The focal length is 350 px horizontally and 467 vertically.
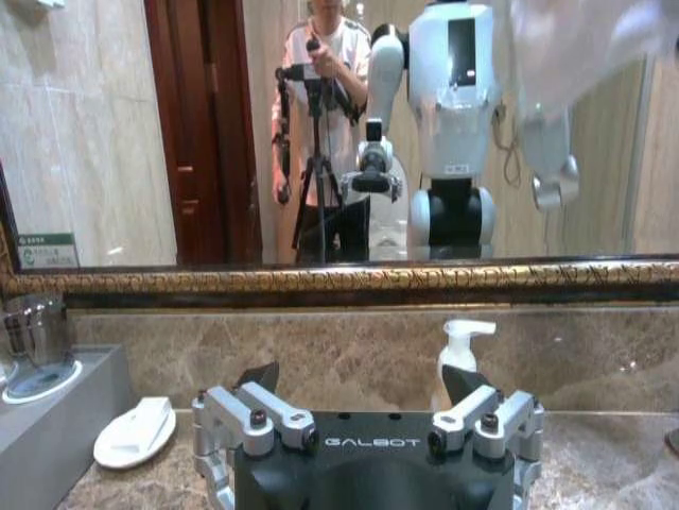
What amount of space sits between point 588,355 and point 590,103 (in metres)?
2.373

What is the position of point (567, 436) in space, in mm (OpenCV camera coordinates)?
(294, 176, 460)

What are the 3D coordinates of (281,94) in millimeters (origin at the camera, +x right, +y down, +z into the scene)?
(-260, -509, 1448)

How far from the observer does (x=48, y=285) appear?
0.513 metres

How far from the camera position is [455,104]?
934 mm

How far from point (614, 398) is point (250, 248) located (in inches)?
63.16

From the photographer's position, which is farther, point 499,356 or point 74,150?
point 74,150

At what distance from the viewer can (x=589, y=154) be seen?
2.312 m

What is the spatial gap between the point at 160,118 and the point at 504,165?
215.0 cm

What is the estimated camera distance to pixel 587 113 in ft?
7.609

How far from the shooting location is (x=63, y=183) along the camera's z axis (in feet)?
2.371

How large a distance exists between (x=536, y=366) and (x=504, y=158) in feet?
7.189

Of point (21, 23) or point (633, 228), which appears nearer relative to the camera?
point (21, 23)

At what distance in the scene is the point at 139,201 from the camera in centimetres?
94.9

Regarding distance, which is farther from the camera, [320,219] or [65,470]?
[320,219]

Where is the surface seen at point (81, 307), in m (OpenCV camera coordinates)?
(-0.396, 0.056, 0.524)

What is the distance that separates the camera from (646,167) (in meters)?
1.892

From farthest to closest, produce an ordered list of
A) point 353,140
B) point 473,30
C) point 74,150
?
point 353,140 > point 473,30 > point 74,150

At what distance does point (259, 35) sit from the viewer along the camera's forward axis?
1.730 m

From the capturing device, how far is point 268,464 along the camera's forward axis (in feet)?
0.436

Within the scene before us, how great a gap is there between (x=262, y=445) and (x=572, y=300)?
0.469 metres

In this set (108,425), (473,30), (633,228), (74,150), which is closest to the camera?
(108,425)

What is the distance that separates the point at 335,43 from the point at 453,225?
814 mm
